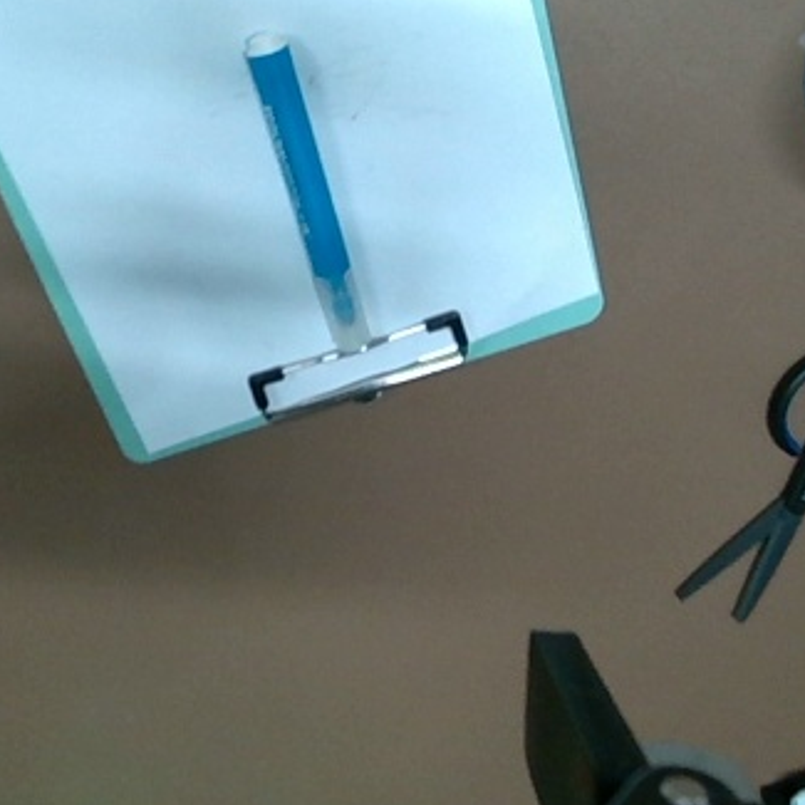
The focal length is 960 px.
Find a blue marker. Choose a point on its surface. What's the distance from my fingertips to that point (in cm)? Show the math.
Where the fingertips would meet: at (254, 655), depth ≈ 16.4 cm
Blue marker: at (271, 60), depth ≈ 35.5 cm
Ahead = object depth − fingertip depth = 35.5 − 16.4 = 19.1 cm
Right of the fingertips ≈ -0.6 cm
Down from the fingertips ≈ -15.1 cm
Distance = √(ahead² + right² + down²) = √(19.1² + (-0.6)² + (-15.1)²) = 24.4 cm
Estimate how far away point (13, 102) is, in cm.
36.3
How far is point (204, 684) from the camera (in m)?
0.492
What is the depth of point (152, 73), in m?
0.363
